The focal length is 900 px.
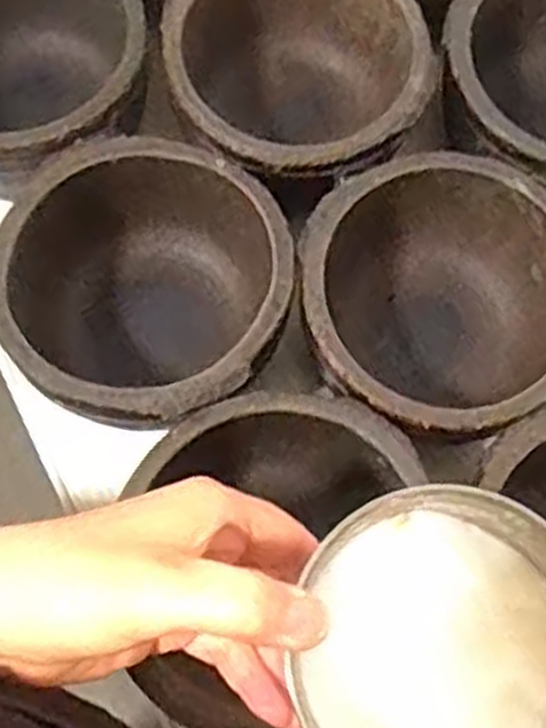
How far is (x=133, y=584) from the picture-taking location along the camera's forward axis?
287 mm

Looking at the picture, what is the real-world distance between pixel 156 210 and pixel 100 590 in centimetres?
27.0

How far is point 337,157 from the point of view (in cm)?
46.4

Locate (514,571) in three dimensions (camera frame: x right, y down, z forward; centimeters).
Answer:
(8.7, 7.5, 32.6)

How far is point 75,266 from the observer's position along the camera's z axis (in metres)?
0.52

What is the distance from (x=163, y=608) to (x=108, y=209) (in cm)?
28.0

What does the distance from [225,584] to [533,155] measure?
0.30m

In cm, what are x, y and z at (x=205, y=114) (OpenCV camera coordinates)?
(-3.6, -13.4, 48.2)

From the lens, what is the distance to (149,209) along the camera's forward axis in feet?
1.66

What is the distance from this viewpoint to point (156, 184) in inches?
19.69

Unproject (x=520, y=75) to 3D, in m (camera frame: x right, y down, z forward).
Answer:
(0.154, -0.179, 0.551)

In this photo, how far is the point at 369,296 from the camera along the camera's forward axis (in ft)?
1.70

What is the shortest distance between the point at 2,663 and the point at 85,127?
0.893ft

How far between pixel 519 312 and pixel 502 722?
25.3 centimetres

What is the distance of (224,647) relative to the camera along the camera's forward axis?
0.35m

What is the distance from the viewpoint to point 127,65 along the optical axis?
0.48 metres

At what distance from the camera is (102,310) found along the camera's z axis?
0.53 meters
